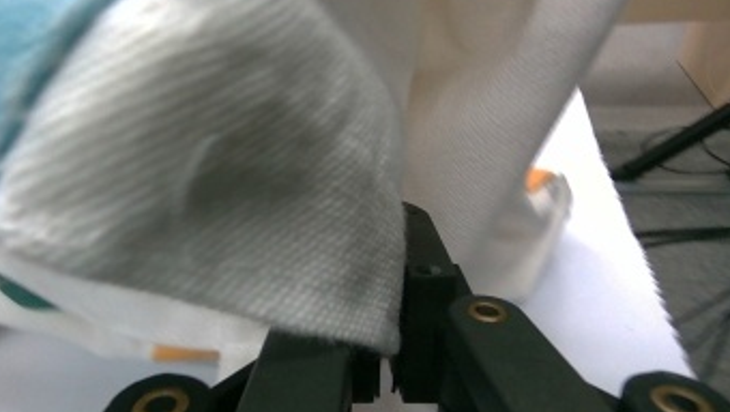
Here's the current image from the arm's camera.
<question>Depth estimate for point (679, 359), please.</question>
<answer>The depth of point (679, 359) is 17.0 centimeters.</answer>
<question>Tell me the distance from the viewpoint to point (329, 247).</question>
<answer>The estimated depth of point (329, 247) from the camera is 7.2 centimeters.</answer>
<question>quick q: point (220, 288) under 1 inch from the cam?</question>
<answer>No.</answer>
